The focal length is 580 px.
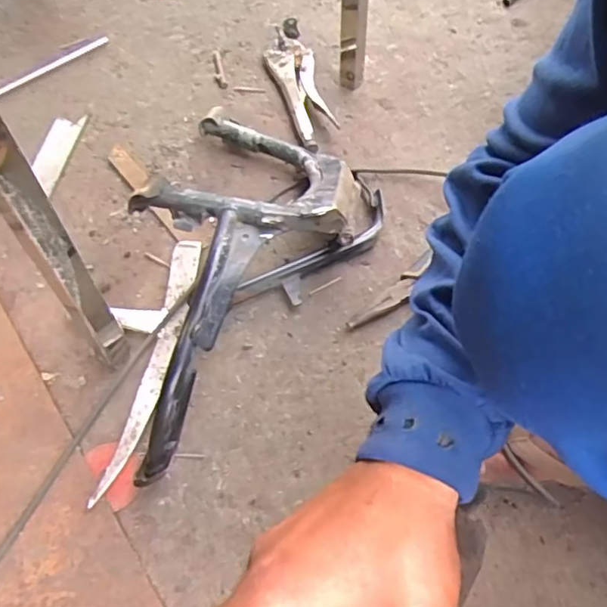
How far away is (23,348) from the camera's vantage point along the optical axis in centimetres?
57.2

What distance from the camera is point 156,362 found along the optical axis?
56.2 cm

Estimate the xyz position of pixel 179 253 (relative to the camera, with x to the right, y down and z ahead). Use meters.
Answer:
(-0.134, -0.054, 0.621)

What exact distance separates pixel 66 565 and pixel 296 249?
0.368 metres

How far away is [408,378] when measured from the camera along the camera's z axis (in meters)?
0.267

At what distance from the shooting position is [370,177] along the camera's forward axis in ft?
2.212

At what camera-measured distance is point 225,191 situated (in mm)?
681

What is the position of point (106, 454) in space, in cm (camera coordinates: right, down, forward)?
(-17.7, 13.6, 51.8)

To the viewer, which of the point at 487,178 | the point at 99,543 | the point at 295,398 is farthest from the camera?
the point at 295,398

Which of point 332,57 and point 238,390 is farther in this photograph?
point 332,57

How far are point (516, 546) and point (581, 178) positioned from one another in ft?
1.334

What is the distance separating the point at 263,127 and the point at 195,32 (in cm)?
21.1

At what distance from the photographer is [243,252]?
52.5 centimetres

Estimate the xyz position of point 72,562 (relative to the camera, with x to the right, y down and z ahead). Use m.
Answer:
(-0.189, 0.211, 0.472)

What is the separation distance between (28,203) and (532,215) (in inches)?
12.80

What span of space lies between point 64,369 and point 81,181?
0.246 m

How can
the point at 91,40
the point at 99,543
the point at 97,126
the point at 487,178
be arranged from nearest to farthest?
the point at 487,178, the point at 99,543, the point at 97,126, the point at 91,40

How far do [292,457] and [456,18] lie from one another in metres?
0.676

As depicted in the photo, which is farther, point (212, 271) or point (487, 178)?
point (212, 271)

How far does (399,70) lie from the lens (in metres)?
0.781

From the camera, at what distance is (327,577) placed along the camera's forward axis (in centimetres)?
22.6

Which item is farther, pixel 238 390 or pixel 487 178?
pixel 238 390

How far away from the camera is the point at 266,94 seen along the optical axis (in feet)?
2.487
